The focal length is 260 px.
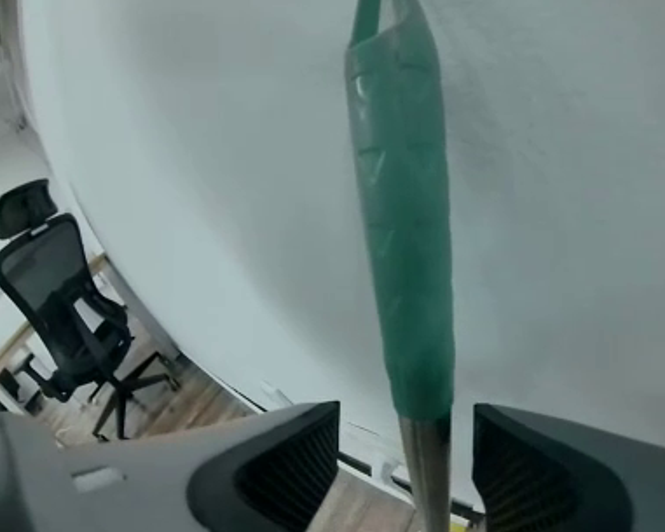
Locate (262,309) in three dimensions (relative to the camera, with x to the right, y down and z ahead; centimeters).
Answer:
(-6.0, 3.6, 23.0)

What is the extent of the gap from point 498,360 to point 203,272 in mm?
278

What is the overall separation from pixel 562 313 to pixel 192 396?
139.7cm

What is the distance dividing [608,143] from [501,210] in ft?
0.11

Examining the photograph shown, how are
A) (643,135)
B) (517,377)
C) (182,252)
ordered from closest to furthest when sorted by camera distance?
1. (643,135)
2. (517,377)
3. (182,252)

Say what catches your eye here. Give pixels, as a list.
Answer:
- broom handle (404,224)

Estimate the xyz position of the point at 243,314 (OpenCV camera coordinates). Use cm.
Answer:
(-9.1, 4.8, 27.2)

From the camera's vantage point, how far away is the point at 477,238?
0.07 metres

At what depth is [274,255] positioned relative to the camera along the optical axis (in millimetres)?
166

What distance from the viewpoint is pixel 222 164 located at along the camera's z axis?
149 mm

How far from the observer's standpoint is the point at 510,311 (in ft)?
0.25

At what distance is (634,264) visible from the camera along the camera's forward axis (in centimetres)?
4.1

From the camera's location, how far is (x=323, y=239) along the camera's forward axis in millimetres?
131

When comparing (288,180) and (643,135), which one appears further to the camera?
(288,180)

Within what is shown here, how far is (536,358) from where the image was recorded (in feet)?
0.26

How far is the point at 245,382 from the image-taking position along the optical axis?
57.9 centimetres

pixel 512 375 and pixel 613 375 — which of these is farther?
pixel 512 375

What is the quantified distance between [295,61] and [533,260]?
0.11 metres
